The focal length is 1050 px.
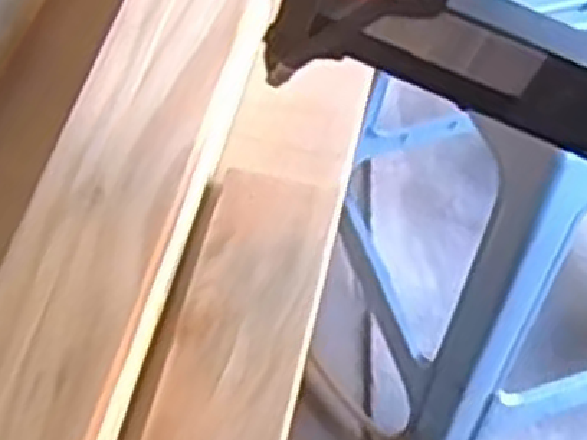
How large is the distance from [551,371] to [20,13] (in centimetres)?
75.2

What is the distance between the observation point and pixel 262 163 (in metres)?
0.568

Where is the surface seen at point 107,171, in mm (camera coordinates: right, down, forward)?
(-86, -22, 481)

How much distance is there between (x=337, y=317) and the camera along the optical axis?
1.223 meters

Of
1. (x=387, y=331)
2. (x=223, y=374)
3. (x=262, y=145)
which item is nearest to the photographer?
(x=223, y=374)

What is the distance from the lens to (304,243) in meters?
0.523

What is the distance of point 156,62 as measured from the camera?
1.713 ft

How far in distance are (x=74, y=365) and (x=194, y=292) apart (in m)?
0.083

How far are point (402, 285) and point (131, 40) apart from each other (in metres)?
0.764

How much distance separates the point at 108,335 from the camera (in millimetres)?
445

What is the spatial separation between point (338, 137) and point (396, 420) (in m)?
0.631

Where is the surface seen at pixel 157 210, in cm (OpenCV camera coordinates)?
(-6.2, -0.4, 47.9)

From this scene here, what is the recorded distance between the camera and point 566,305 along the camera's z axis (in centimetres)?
115.2

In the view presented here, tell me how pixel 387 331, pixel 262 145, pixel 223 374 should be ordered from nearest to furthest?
pixel 223 374 < pixel 262 145 < pixel 387 331

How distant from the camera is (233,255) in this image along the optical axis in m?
0.518

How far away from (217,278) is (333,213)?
6.9 centimetres

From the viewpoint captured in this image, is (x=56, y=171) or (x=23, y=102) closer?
(x=56, y=171)

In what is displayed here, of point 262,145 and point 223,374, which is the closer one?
point 223,374

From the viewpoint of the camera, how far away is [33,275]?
451 millimetres

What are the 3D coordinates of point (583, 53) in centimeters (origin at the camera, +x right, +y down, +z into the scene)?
(11.2, -6.4, 41.4)

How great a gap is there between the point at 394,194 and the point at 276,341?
78.4 cm

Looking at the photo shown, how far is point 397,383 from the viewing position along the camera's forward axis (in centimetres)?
115.0

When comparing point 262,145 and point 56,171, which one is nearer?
point 56,171
